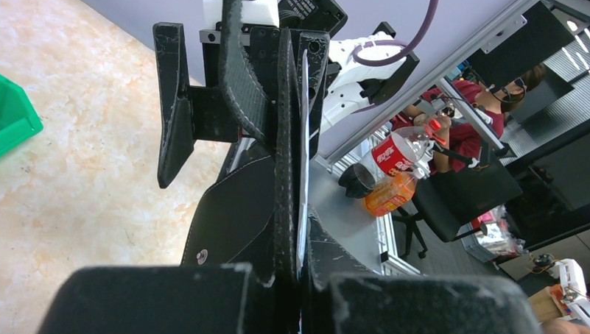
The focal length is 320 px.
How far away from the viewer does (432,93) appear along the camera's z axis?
3.579ft

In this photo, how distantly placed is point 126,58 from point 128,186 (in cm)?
34.2

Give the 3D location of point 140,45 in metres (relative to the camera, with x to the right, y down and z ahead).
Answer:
(-0.379, -0.297, 0.774)

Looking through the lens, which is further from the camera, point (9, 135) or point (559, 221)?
point (559, 221)

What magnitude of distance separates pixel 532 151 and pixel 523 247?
130.8 centimetres

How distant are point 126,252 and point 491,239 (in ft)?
12.938

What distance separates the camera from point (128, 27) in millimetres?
805

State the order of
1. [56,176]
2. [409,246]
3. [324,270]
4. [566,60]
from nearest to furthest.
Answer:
1. [324,270]
2. [56,176]
3. [409,246]
4. [566,60]

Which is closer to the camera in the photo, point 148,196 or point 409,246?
point 148,196

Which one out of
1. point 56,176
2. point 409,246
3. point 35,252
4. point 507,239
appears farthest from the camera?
point 507,239

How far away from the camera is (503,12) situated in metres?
0.722

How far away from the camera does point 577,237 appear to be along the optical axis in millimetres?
3793

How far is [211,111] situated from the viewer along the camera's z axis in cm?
27.6

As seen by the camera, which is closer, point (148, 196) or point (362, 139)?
point (148, 196)

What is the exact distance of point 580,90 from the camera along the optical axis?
160.07 inches

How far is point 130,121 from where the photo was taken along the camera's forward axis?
0.628 metres

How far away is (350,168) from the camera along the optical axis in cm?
97.3

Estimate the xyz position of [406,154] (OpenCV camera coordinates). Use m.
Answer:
(0.304, -0.033, 0.861)

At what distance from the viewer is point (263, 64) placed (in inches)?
9.64

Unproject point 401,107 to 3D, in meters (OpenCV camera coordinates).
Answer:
(0.298, -0.168, 0.892)

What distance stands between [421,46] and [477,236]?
3.422 meters

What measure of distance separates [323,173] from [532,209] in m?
4.528

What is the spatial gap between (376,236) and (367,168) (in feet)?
0.683
